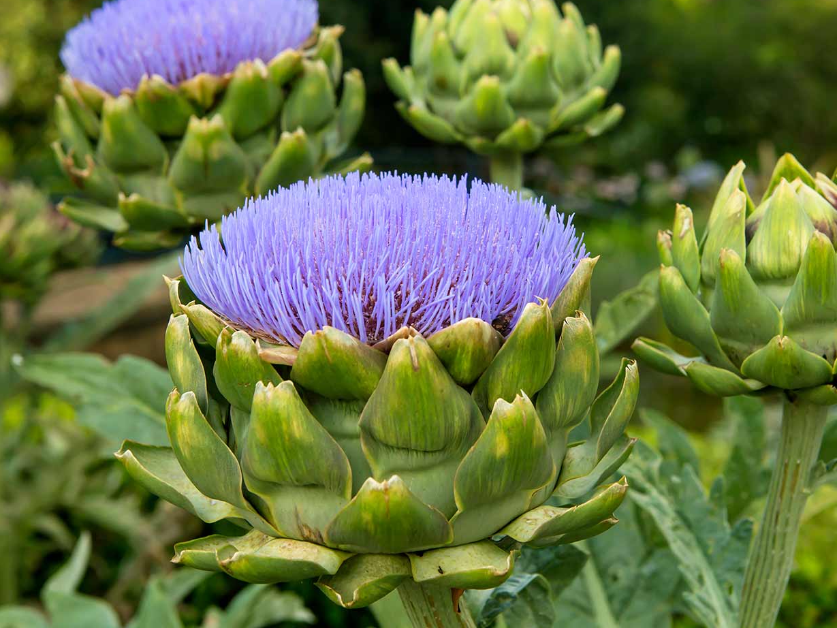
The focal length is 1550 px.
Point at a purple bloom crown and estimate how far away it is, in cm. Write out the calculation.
Position in the image: (381, 257)
Opposite edges: (184, 270), (583, 248)
Span in the image = √((583 − 184)² + (270 − 248)²) = 400 px
Actual span ≈ 10.9 cm
Distance from the camera = focal length × actual span / span in the image = 1550 × 10.9 / 400 = 42.2 cm
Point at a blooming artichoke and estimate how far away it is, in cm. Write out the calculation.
Position in the image: (385, 387)
Opposite edges: (122, 449), (635, 371)
Span in the image = √((635 − 122)² + (449 − 371)²) = 519 px
Actual span ≈ 13.8 cm
Distance from the camera = focal length × actual span / span in the image = 1550 × 13.8 / 519 = 41.2 cm
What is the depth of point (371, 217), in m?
0.43
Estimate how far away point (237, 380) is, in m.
0.41
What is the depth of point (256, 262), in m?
0.42
